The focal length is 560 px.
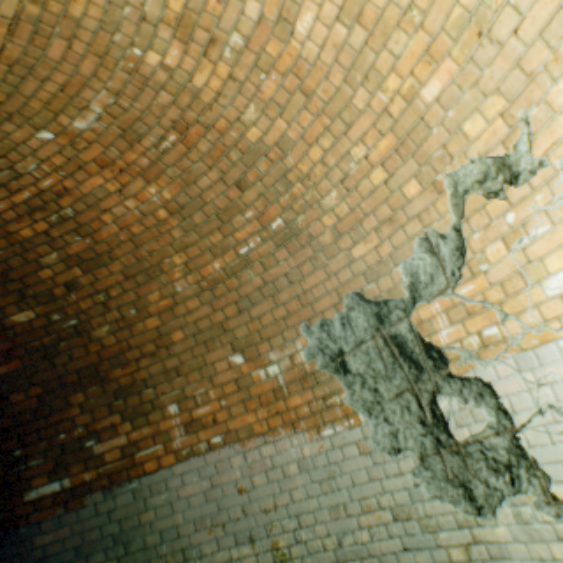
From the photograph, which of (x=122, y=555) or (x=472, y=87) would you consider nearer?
(x=472, y=87)

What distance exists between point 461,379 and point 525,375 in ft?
1.42

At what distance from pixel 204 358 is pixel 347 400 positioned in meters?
1.31

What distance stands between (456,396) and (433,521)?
0.86 meters

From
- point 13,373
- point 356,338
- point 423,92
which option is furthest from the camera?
point 13,373

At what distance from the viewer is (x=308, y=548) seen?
420cm

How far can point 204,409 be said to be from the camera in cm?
470

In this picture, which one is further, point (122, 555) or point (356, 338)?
point (122, 555)

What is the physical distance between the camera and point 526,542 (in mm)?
3043

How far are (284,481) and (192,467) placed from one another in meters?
0.83

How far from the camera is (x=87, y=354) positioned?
4.98 metres

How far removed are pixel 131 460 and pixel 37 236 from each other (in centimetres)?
202

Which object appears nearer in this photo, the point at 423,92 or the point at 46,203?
the point at 423,92

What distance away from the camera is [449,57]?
2.55 metres

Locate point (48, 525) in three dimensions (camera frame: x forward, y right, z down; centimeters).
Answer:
(492, -197, 206)

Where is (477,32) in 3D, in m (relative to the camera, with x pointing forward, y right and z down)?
(2.36, 0.84, -1.07)

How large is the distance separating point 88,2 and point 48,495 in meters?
3.96

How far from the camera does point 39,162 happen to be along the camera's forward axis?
13.5ft

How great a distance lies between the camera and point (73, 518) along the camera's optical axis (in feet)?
16.0

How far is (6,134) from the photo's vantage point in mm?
3893

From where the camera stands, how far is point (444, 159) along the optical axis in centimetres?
290

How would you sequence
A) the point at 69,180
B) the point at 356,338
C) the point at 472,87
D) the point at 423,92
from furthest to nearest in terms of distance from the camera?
the point at 69,180
the point at 356,338
the point at 423,92
the point at 472,87

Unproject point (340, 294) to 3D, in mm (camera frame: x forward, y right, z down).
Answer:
(3912, 414, 86)
